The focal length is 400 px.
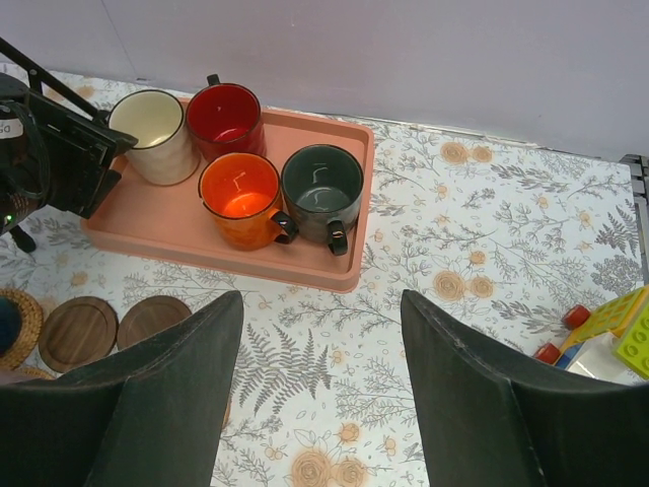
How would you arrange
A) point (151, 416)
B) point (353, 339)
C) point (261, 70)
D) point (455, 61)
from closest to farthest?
point (151, 416) < point (353, 339) < point (455, 61) < point (261, 70)

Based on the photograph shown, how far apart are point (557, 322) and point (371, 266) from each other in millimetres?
233

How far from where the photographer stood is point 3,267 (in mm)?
498

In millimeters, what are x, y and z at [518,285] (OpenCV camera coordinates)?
(242, 47, 495)

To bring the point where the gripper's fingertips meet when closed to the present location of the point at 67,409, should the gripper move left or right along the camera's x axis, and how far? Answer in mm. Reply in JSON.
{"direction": "left", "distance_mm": 31}

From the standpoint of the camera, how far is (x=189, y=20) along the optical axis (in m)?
0.517

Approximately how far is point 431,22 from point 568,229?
1.045 feet

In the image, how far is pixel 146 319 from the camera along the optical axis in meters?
0.468

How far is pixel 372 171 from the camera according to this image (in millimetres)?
534

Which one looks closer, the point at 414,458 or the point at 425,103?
the point at 414,458

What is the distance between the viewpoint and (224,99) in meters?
0.497

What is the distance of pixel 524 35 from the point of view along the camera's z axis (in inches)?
18.02

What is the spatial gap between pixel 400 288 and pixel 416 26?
31.5cm

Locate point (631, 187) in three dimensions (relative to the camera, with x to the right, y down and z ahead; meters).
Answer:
(0.431, -0.085, 0.554)

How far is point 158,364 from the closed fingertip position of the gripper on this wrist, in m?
0.077

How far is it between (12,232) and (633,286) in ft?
2.526

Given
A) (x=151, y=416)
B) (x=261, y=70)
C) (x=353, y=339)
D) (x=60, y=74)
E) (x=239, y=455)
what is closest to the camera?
(x=151, y=416)

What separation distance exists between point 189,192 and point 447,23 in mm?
380

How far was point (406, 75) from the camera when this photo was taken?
536mm

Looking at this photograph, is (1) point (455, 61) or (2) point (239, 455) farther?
(1) point (455, 61)

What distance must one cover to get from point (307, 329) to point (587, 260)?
37.1 centimetres

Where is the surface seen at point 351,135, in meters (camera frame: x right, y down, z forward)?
(0.037, -0.156, 0.554)

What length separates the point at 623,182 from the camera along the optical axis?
21.95 inches

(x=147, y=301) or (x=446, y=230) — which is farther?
(x=446, y=230)

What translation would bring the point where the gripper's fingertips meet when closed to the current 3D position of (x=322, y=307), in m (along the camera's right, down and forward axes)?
(-0.001, 0.053, 0.333)

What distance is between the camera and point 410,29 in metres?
0.477

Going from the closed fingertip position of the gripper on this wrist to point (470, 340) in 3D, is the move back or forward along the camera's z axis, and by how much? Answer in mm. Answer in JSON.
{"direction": "back", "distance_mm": 55}
